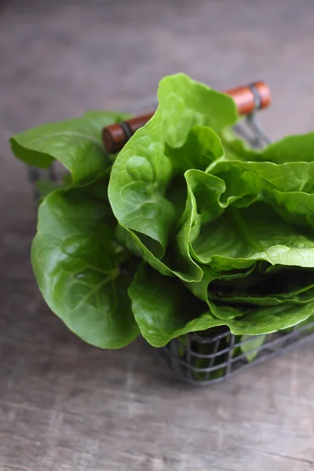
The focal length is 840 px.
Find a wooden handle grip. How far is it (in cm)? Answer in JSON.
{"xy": [238, 94], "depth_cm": 51.1}
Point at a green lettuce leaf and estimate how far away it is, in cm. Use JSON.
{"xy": [83, 267], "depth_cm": 46.8}
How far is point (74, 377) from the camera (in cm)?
50.6
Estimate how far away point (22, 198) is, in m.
0.604
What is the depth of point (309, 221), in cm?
44.9
